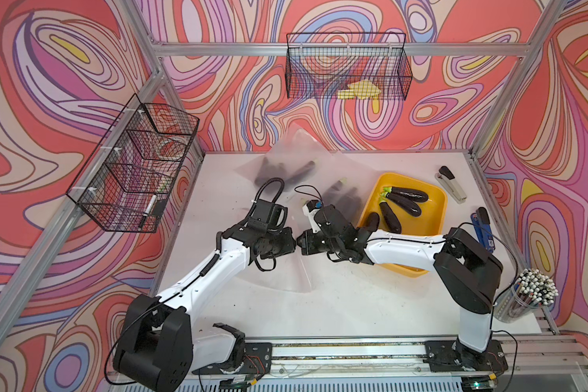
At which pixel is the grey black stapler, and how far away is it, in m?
(443, 176), 1.102 m
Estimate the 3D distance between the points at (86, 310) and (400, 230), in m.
0.870
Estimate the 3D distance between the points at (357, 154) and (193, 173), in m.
0.699
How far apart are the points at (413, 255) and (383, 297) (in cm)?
36.8
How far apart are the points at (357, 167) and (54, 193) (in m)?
0.908
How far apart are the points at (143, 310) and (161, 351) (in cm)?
6.4
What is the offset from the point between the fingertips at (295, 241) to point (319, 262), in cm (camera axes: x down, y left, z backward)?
8.0, -7.1, -5.8
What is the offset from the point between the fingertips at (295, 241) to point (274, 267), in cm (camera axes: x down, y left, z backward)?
3.4, 4.0, 14.2
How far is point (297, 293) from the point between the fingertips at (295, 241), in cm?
15.4
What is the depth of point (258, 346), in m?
0.763
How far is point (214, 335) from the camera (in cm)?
59.8
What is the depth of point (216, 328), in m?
0.649
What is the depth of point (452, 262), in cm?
48.4
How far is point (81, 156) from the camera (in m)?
0.662
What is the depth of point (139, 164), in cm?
81.8
